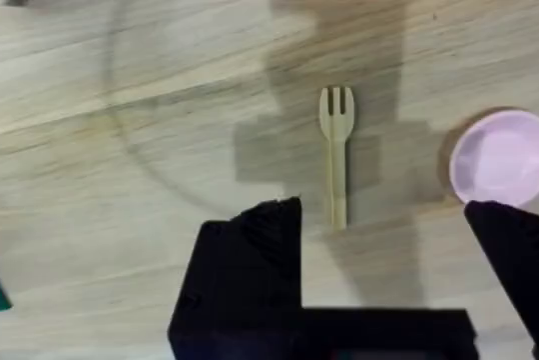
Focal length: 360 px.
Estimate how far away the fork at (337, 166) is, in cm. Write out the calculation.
Actual span ≈ 11.3 cm
Edge pixels: (337, 87), (337, 229)
Apparent span = 229 − 87 = 142 px
Distance = focal length × actual span ÷ apparent span = 360 × 11.3 ÷ 142 = 28.6 cm
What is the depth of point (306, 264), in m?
0.313
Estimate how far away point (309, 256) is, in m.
0.310
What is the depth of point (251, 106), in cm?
26.2
